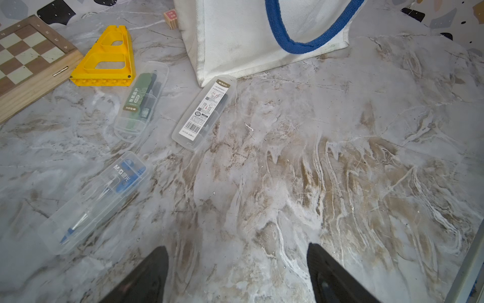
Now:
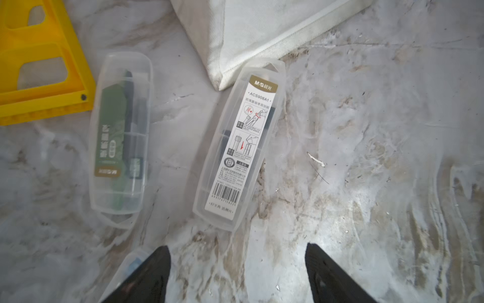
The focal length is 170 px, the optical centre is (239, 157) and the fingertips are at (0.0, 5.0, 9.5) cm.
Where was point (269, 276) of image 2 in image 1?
[210, 185]
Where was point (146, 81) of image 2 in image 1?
[164, 76]
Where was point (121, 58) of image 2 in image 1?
[154, 64]
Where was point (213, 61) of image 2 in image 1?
[199, 70]
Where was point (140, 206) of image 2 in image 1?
[141, 132]
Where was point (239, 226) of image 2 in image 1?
[197, 153]
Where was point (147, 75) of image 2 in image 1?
[164, 74]
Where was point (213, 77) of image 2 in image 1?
[199, 79]
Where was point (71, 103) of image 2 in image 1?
[121, 78]
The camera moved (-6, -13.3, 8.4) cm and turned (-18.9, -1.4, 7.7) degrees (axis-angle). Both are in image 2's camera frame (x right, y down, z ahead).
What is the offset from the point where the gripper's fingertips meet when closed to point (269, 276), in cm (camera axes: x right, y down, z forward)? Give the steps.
In image 1: (210, 185)
Lens distortion: small
Without the rotation = (210, 185) rotated by (18.9, 1.4, -7.7) degrees = (215, 132)
Shift in y = 132 - 276 = -144 px
Pixels from centre = 132 - 157 = -25 px
Depth = (focal length * move down - pixels from centre * move ahead) / shift = (170 * (-13.3) - (-25) * 8.4) / (-144) = (-2261 - (-210)) / (-144) = -2051 / (-144) = 14.2 cm
Right of the camera ~ 2.6 cm
Down from the camera ~ 9.3 cm
From the fingertips = (right, down, depth) - fingertips = (2.6, 9.3, 14.2) - (0.0, 5.0, 9.5) = (2.6, 4.3, 4.7) cm
Between the fingers? no
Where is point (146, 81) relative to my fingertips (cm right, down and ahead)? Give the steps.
In image 1: (164, 76)
Lens distortion: small, but non-square pixels can throw off triangulation
Depth ~ 15.2 cm
Right of the camera ~ -8.3 cm
Down from the camera ~ -6.3 cm
From the fingertips = (right, down, depth) - fingertips = (-8.3, -6.3, 15.2) - (0.0, 5.0, 9.5) = (-8.3, -11.3, 5.7) cm
Between the fingers? no
